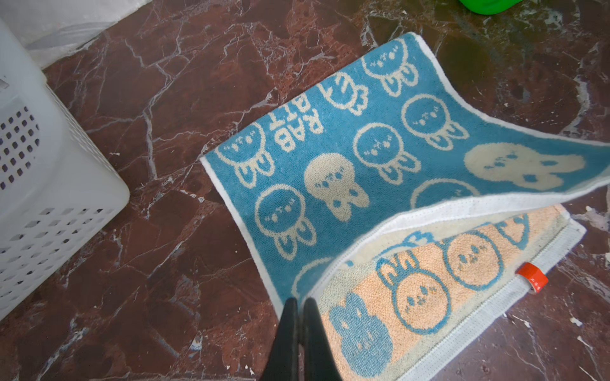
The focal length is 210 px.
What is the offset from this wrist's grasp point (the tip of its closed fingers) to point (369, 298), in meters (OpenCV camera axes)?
(0.058, 0.038, 0.092)

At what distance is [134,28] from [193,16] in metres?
0.08

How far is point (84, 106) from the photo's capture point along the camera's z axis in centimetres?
24.8

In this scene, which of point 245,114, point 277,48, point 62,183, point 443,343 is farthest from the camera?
point 277,48

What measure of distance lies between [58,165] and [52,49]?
301mm

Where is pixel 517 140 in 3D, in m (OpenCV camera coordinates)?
(0.216, -0.047, 0.216)

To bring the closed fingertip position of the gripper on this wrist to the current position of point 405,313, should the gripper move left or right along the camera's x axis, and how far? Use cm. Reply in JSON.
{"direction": "right", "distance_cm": 8.8}

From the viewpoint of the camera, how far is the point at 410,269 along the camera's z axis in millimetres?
191

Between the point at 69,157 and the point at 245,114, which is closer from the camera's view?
the point at 69,157

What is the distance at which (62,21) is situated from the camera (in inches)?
10.77

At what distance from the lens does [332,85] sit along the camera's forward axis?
0.765ft

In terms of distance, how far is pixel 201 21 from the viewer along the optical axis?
0.28m

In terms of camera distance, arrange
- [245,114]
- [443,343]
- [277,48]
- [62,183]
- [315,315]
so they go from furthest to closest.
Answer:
[277,48], [245,114], [443,343], [62,183], [315,315]

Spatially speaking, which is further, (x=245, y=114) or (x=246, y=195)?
(x=245, y=114)

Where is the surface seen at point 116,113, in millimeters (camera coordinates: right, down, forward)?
(-215, -82, 245)

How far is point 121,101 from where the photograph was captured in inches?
9.79

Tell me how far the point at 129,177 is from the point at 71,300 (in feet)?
0.38

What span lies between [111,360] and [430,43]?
444mm

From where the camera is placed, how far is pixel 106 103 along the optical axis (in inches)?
9.79

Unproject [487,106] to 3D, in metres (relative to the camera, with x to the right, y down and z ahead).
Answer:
(0.201, -0.085, 0.233)

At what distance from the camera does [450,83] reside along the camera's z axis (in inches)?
9.28

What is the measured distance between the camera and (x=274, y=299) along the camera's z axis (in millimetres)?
190

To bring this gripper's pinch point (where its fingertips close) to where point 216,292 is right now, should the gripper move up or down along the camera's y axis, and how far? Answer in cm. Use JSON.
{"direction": "down", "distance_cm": 3.7}

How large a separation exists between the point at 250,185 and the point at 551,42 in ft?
1.25

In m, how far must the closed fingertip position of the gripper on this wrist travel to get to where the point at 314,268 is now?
0.10

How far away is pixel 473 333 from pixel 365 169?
0.16 meters

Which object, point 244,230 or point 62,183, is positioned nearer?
point 62,183
